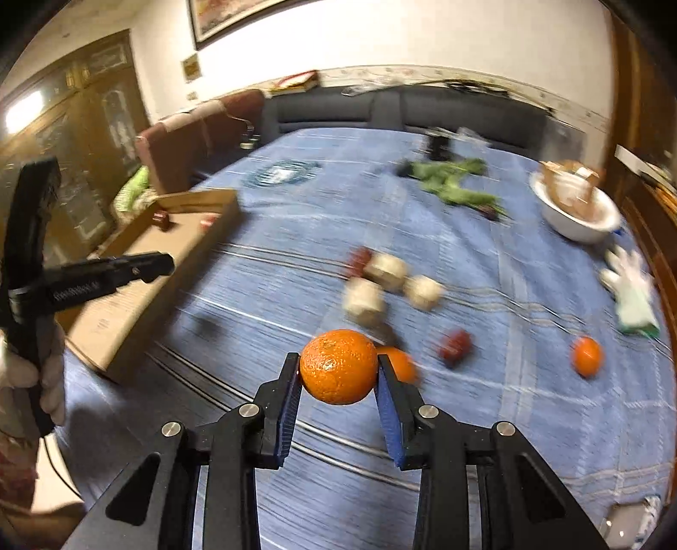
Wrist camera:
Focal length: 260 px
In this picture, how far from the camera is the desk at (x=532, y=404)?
13.8 cm
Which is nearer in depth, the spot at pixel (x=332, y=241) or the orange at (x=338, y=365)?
the orange at (x=338, y=365)
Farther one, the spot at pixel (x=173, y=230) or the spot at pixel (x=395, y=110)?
the spot at pixel (x=395, y=110)
